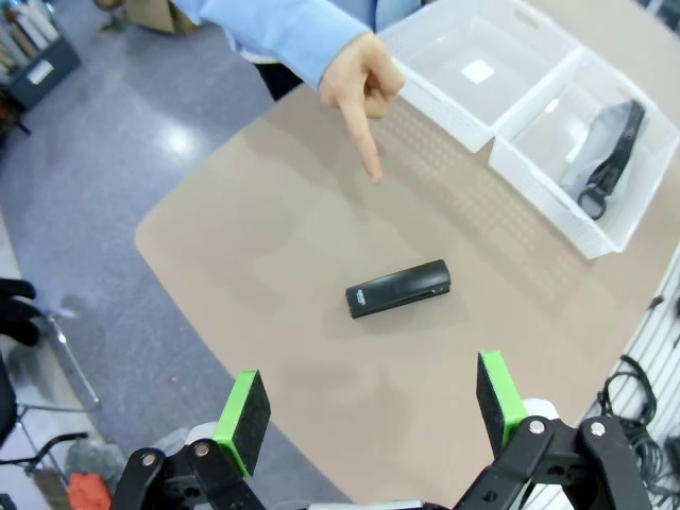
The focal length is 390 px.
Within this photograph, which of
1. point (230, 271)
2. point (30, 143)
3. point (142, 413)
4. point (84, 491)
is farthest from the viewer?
point (30, 143)

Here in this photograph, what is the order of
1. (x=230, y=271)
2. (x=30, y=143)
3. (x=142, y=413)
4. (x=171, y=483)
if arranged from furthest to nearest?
(x=30, y=143), (x=142, y=413), (x=230, y=271), (x=171, y=483)

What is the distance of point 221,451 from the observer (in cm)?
9.5

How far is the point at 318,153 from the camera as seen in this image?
0.509 metres

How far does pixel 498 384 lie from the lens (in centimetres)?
11.3

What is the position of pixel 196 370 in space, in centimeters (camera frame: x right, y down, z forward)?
(-54.9, 41.0, 133.9)

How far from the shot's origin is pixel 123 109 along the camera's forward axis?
1749 millimetres

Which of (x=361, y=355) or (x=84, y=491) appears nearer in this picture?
(x=361, y=355)

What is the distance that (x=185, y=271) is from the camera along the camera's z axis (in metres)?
0.473

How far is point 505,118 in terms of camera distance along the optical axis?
1.409 feet

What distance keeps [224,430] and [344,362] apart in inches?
13.20

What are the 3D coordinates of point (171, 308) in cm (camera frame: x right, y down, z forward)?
(-67.4, 18.8, 141.5)

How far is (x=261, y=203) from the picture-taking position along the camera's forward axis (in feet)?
1.617

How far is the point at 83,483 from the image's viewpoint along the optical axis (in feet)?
3.262

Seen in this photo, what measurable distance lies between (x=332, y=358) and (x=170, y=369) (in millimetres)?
1156

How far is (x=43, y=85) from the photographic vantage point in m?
1.809

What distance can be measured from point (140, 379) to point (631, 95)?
5.590 feet

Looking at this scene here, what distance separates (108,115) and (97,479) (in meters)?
1.798

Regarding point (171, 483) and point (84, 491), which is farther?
point (84, 491)

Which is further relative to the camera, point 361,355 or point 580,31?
point 580,31

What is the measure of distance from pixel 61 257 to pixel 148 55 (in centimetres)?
127.4

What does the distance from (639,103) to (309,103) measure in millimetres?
504

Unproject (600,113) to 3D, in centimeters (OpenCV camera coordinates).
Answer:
(42.9, -24.5, 50.3)
